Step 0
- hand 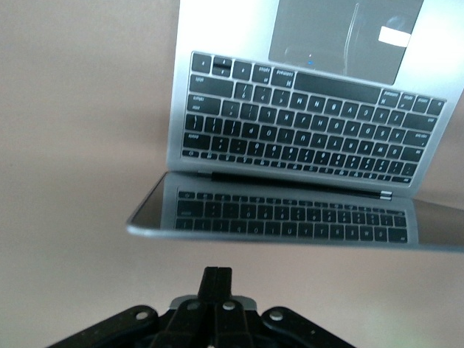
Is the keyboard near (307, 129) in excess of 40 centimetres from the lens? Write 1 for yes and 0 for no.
0
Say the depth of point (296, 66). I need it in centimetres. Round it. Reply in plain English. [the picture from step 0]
Close to 27 centimetres.
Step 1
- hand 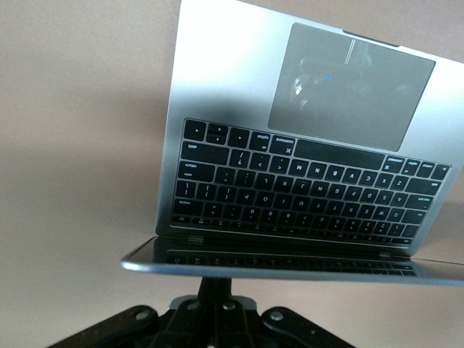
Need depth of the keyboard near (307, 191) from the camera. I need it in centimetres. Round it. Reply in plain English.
About 28 centimetres from the camera.
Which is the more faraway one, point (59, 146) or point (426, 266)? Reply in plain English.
Point (426, 266) sits farther back.
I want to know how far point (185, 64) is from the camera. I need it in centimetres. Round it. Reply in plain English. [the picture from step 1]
Around 22 centimetres.
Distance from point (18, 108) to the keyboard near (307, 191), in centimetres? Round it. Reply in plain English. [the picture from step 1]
Roughly 25 centimetres in a straight line.
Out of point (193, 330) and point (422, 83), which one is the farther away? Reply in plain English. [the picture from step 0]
Looks like point (422, 83).
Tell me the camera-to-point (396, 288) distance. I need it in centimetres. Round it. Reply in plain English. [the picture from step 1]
The camera is 36 centimetres from point (396, 288).
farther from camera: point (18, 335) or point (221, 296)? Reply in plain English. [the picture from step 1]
Point (18, 335), by depth.
